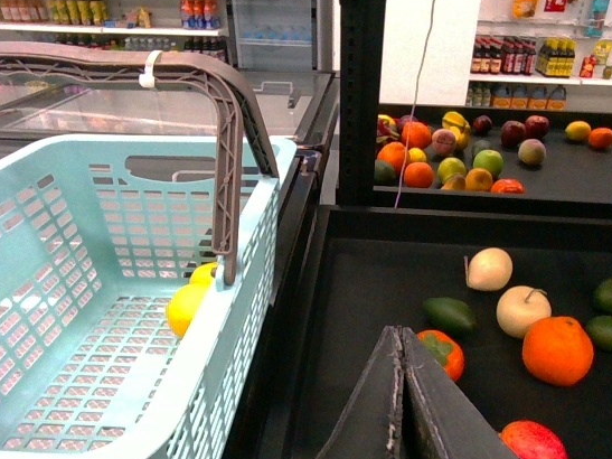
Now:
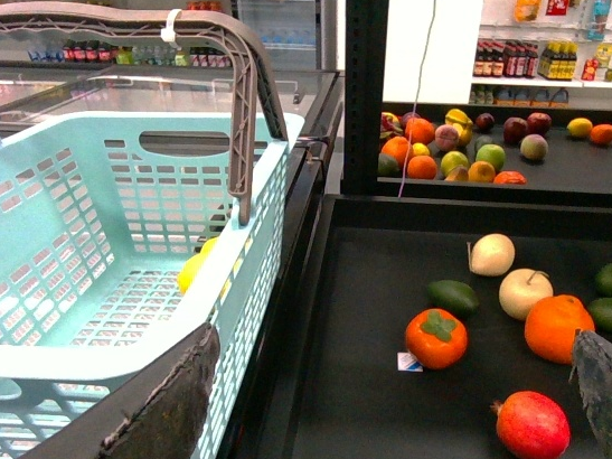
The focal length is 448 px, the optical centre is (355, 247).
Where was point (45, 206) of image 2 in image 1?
[26, 237]
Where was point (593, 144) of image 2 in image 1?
[591, 149]
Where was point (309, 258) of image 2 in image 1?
[303, 274]
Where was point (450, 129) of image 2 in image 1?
[447, 133]
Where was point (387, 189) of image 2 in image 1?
[383, 199]
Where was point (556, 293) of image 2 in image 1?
[554, 313]
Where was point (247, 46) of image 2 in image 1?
[232, 91]
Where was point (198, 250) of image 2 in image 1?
[188, 275]
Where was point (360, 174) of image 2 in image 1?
[356, 183]
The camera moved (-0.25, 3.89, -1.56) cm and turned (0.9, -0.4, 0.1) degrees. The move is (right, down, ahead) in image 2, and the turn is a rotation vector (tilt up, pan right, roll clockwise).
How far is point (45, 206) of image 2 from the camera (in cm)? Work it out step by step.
In image 1: (26, 237)
Lens distortion: small
With the camera's turn undone = (26, 237) rotated by (-0.9, 0.4, -0.1) degrees = (31, 245)
Parallax in y = 245 - 206 = 39 px
Pixels from centre = 245 - 247 = -2 px
Depth = (focal length · move down - pixels from centre · move ahead) / parallax = (448 · 3.89 - (-2) · (-1.56)) / 39 = (1742.72 - 3.12) / 39 = 1739.6 / 39 = 44.6 cm
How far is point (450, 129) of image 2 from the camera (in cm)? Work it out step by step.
In image 1: (447, 133)
Lens distortion: small
With the camera's turn undone = (447, 133) rotated by (-0.9, 0.4, -0.1) degrees = (450, 140)
Parallax in y = 140 - 129 = 11 px
Pixels from centre = 140 - 247 = -107 px
Depth = (focal length · move down - pixels from centre · move ahead) / parallax = (448 · 3.89 - (-107) · (-1.56)) / 11 = (1742.72 - 166.92) / 11 = 1575.8 / 11 = 143.3 cm
